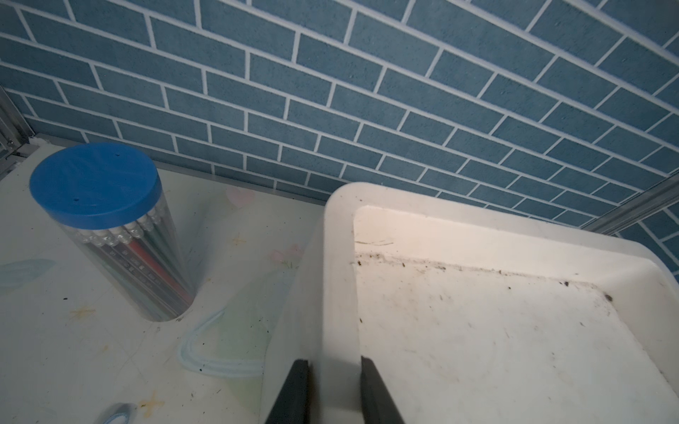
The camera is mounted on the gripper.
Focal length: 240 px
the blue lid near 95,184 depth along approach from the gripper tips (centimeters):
9.6
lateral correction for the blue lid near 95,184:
left
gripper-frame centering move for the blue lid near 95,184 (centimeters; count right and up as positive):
[-16.2, 3.9]
